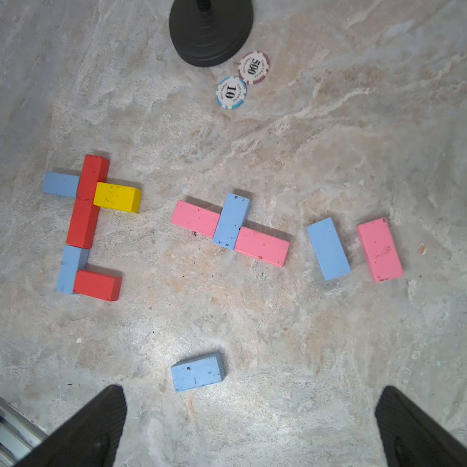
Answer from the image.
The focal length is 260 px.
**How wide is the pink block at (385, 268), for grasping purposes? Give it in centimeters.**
The pink block at (385, 268): about 3.1 centimeters.

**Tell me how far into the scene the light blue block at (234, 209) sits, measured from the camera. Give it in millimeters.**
Estimated at 321 millimeters.

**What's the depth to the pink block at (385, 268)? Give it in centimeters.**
I'd estimate 27.6 centimeters.

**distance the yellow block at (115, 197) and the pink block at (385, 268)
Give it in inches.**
Straight line: 13.7 inches.

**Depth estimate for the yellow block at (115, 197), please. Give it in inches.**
The depth is 14.2 inches.

